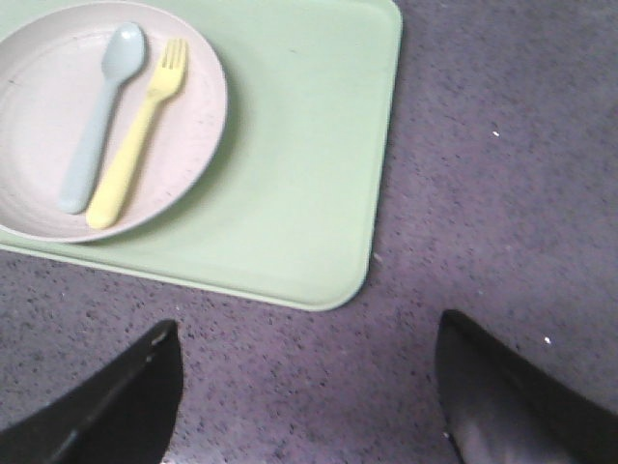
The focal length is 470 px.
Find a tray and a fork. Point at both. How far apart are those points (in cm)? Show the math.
Tray: pixel (273, 227), depth ≈ 33.2 cm
Fork: pixel (106, 205), depth ≈ 32.5 cm
Difference across the image ≈ 11.4 cm
Depth difference = 33.2 − 32.5 = 0.7 cm
Total distance = √(difference across the image² + depth difference²) = √(11.4² + 0.7²) = 11.4 cm
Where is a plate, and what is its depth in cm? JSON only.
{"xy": [50, 72], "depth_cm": 38.1}
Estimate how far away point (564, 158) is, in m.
0.349
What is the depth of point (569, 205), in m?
0.335
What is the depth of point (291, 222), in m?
0.333
